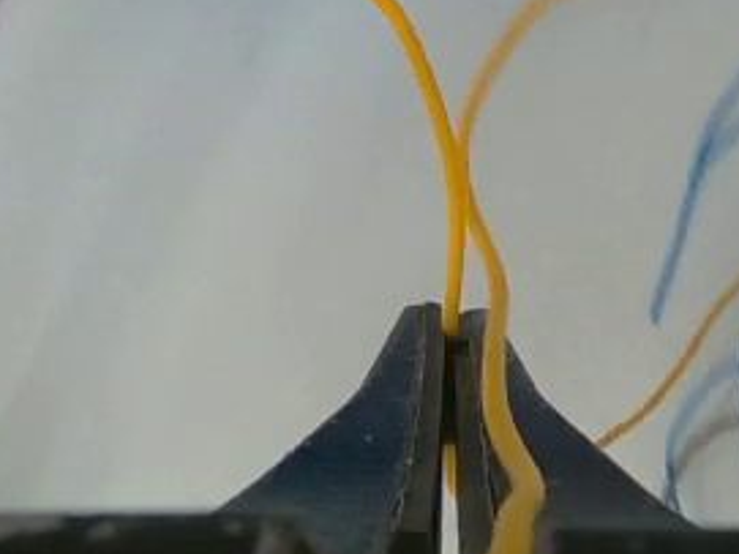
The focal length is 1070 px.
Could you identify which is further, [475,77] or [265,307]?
[265,307]

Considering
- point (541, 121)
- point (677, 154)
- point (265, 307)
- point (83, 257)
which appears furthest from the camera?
point (83, 257)

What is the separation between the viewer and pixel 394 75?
1.517 feet

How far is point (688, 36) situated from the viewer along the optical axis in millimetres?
378

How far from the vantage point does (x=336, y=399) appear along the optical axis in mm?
437

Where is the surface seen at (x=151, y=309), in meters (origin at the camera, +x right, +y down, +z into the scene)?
(-0.103, 0.015, 0.520)

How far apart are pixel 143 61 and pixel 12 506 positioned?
0.775 feet

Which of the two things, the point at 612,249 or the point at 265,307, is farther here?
the point at 265,307

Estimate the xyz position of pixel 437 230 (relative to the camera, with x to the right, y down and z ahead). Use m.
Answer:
(0.028, -0.019, 0.426)

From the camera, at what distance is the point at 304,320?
1.504ft

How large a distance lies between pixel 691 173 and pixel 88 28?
386 millimetres

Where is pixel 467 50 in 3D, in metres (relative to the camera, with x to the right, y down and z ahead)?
(0.041, -0.095, 0.440)

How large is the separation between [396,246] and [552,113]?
84mm

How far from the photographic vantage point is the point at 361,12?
0.485 m

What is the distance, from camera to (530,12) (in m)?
0.425

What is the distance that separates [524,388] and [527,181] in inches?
11.80

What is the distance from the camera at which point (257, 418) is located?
1.512 feet

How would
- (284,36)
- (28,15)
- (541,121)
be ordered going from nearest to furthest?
(541,121), (284,36), (28,15)

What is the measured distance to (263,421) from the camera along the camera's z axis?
0.458 m

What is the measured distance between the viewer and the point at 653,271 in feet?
1.194

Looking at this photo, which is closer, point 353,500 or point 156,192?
point 353,500

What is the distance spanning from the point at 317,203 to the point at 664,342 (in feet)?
0.579

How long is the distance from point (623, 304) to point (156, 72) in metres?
0.305
